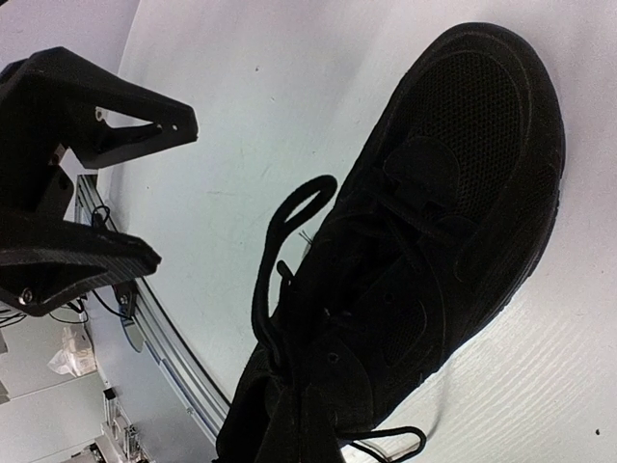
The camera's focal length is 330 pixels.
| camera range to the shoe at x=434, y=232 | 0.110 m |
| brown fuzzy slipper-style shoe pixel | Not visible |
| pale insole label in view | No |
| Euclidean distance the spot at pixel x=521, y=136 to the spot at pixel x=506, y=136 | 0.006 m |
| distance the spot at pixel x=326, y=263 to the spot at pixel x=125, y=424 | 0.893 m |
